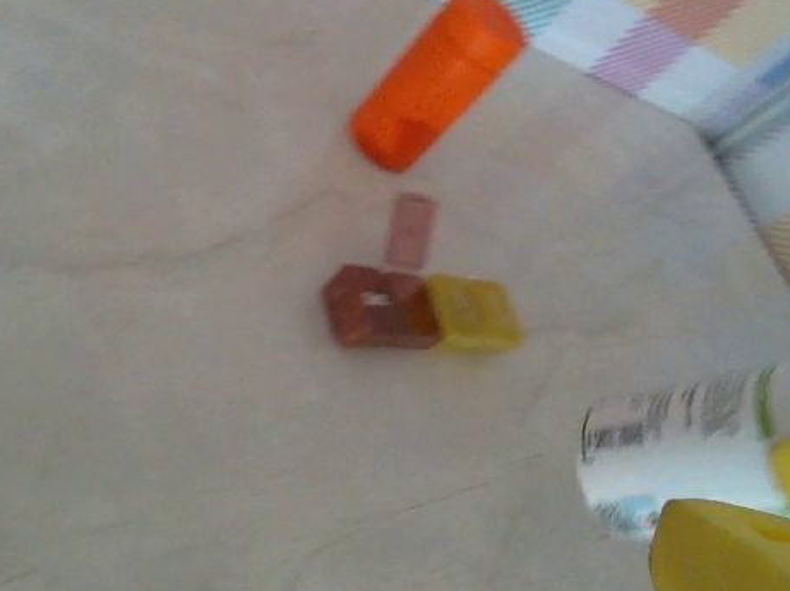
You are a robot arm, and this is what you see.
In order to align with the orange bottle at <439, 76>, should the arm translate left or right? right
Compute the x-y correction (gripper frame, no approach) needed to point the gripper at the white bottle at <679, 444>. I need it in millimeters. 118 to the right, then 68 down
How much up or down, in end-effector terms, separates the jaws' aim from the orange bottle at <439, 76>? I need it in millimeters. 12 up
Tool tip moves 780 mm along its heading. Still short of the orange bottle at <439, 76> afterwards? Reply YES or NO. NO
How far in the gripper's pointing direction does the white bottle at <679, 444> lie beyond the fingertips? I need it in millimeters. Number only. 101
